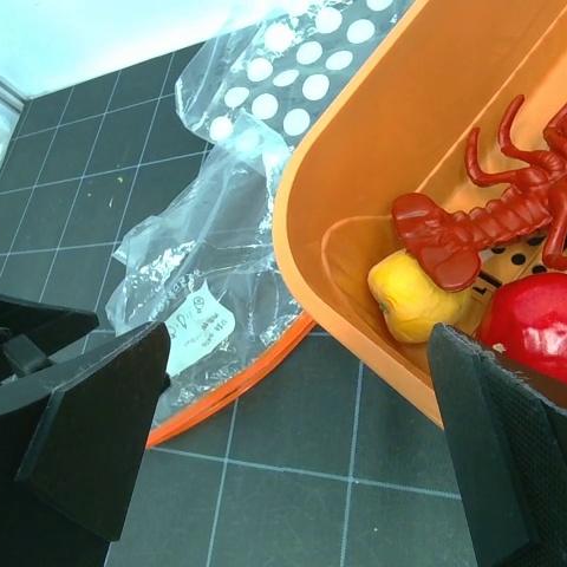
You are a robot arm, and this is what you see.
Right now, the yellow fruit @ [414, 304] is 145 millimeters from the gripper tips.
Measured against the claw, the orange basket @ [453, 64] lies right.
Compared with the jaws, the food @ [551, 321] is off to the right.
Only counting the approach direction, the food @ [551, 321] is forward of the fingertip plane by 49 millimeters.
The distance from the camera to the orange basket @ [453, 64] is 282 millimeters.
